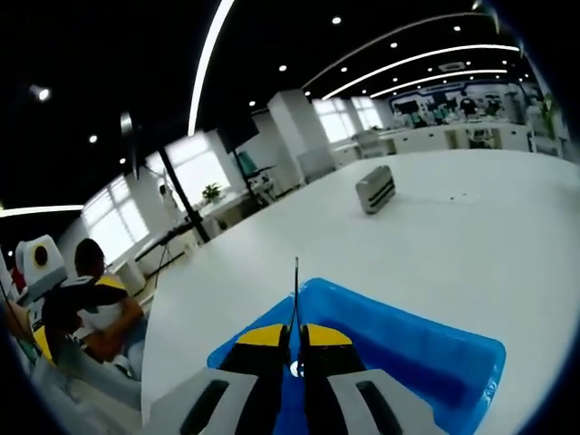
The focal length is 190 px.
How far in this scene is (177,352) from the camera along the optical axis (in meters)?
0.197

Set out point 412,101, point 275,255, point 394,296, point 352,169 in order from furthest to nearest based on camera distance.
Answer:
point 412,101, point 352,169, point 275,255, point 394,296

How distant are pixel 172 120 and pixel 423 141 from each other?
418.2 cm

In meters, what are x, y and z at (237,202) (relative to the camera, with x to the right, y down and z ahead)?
(-0.597, -0.318, 2.019)

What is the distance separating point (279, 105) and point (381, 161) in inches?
134.57

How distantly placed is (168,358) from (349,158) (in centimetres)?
314.7

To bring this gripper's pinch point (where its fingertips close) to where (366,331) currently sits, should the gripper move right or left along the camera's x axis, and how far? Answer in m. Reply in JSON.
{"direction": "right", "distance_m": 0.054}

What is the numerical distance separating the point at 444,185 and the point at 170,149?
182.80 inches

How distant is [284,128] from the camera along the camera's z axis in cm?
360.2

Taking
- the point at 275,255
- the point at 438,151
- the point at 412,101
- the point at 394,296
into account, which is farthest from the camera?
the point at 412,101

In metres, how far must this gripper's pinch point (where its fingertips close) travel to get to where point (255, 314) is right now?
0.127

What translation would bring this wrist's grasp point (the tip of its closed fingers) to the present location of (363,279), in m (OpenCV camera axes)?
(0.081, -0.005, 0.086)

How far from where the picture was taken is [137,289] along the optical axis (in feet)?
9.277

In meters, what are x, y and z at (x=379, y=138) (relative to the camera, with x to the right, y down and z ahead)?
(1.215, -1.311, 2.258)

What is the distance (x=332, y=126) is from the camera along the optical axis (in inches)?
180.53

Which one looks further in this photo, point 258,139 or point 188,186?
point 258,139

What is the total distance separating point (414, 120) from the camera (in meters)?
3.510

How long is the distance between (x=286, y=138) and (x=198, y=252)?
371.5cm

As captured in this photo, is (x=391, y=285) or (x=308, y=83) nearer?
(x=391, y=285)

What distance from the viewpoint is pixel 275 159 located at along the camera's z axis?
4.348m

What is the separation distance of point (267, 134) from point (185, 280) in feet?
14.830

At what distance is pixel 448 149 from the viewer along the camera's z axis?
4.855 feet

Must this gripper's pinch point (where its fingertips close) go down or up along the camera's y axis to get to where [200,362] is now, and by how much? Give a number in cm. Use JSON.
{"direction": "down", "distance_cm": 9.8}

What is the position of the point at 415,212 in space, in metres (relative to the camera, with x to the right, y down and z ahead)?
(0.217, -0.034, 0.288)

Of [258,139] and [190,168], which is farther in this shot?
[258,139]

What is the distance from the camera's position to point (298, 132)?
11.080 feet

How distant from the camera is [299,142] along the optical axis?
137.79 inches
